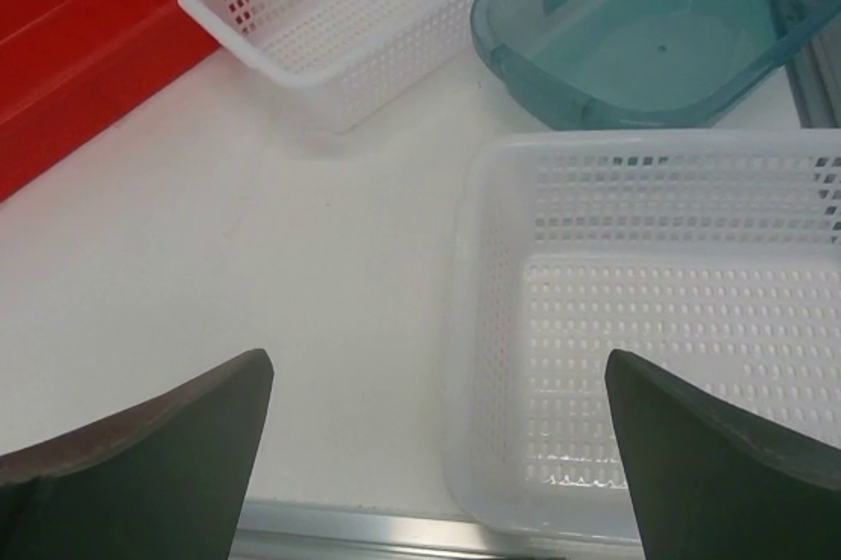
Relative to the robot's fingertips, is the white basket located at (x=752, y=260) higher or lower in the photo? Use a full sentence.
The white basket located at (x=752, y=260) is higher in the photo.
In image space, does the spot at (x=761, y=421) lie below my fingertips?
Yes.
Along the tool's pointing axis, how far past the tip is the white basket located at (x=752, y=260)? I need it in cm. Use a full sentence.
Only counting the approach direction, the white basket located at (x=752, y=260) is forward of the fingertip plane by 24.3 centimeters.
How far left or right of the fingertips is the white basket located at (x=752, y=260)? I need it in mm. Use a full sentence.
The left/right displacement of the white basket located at (x=752, y=260) relative to the tool tip is 257 millimeters to the right.
